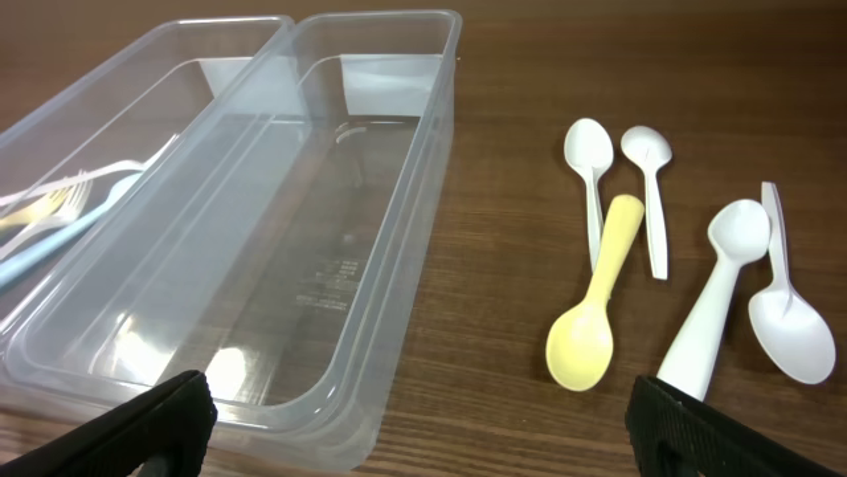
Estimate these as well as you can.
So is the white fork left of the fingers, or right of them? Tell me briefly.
Left!
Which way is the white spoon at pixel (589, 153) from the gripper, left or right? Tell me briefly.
Right.
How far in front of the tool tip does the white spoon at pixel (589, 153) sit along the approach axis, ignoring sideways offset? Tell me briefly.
Approx. 0.258 m.
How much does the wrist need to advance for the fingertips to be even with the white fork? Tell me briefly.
0.255 m forward.
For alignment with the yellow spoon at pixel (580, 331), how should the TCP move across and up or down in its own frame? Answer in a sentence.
The sideways and vertical offset from the gripper's axis to the yellow spoon at pixel (580, 331) is 0.086 m right and 0.072 m down.
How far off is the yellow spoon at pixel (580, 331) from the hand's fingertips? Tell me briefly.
About 0.163 m from the yellow spoon at pixel (580, 331).
